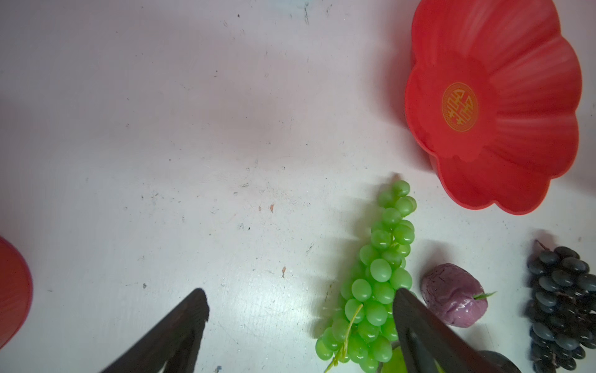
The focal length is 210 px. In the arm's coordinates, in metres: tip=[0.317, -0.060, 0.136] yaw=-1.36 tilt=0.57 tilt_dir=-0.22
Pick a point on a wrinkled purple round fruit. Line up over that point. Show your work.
Wrinkled purple round fruit: pixel (452, 288)
Where the gripper would land: (267, 241)
Offset right in the picture ≈ 0.192 m
Offset up in the picture ≈ -0.049 m
Picture right, in the arm's axes = (cos(yaw), sin(yaw)) = (cos(-1.36), sin(-1.36)) = (0.209, -0.978)
Picture up, in the arm's axes = (-sin(yaw), cos(yaw)) = (0.978, 0.209)
Move = offset right × picture right + offset up × picture up = 0.192 × (0.209, -0.978) + (-0.049) × (0.978, 0.209) = (-0.008, -0.198) m
Target = tip + move = (0.317, -0.060) + (-0.008, -0.198) = (0.309, -0.258) m
Distance to move = √((-0.008)² + (-0.198)²) = 0.198 m
Lined up to begin with (within 0.02 m)? 0.198 ≥ 0.02, so no
